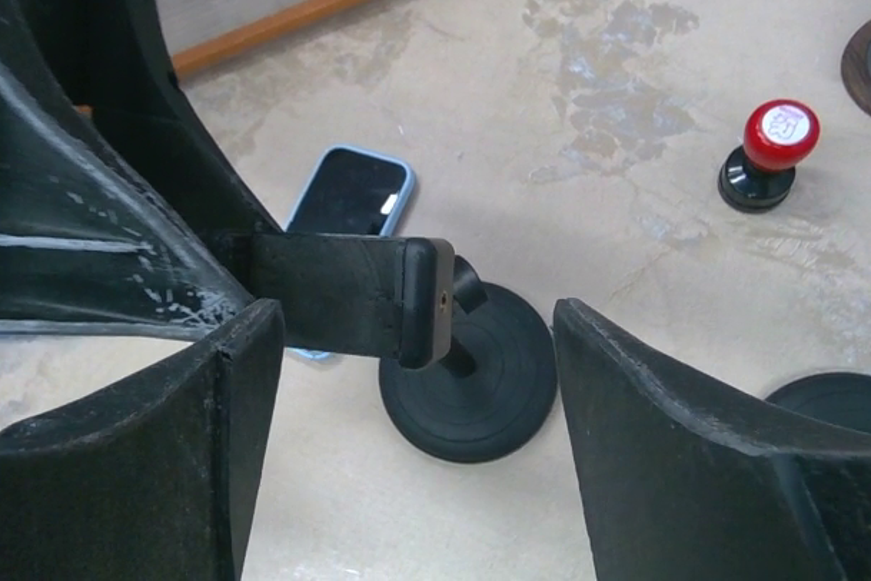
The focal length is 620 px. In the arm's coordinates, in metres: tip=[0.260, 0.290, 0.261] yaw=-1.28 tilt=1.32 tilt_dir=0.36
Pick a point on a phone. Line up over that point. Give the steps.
Phone: at (356, 193)
Where the gripper would land: (435, 330)
Offset right in the image ≈ -0.110 m
Offset up in the image ≈ 0.167 m
Image right, in the arm's axes = (cos(yaw), sin(yaw)) = (cos(-1.28), sin(-1.28)) = (0.287, -0.958)
Image up, in the arm's axes = (-sin(yaw), cos(yaw)) = (0.958, 0.287)
Move = offset right × image right + offset up × image up = -0.110 × (0.287, -0.958) + 0.167 × (0.958, 0.287) = (0.128, 0.153) m
Target = tip + move = (0.260, 0.290) + (0.128, 0.153) = (0.388, 0.443) m
Length of the move = √(0.128² + 0.153²) = 0.199 m
Lined up to begin with (within 0.02 m)? 0.199 ≥ 0.02, so no
